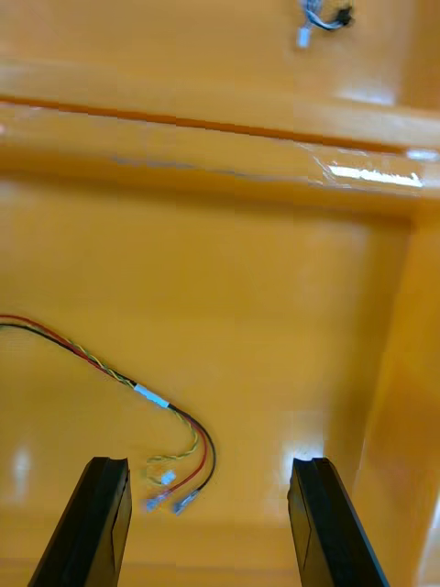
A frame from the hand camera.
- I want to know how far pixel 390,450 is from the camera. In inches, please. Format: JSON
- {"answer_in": 8.9}
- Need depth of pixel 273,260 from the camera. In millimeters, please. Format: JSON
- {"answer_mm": 220}
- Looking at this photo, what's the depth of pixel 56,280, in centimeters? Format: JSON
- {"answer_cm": 21.5}
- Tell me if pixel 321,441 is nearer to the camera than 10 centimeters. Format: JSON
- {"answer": false}
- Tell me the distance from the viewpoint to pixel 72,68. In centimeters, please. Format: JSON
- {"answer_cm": 13.5}
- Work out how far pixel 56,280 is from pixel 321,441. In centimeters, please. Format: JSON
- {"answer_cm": 20.4}
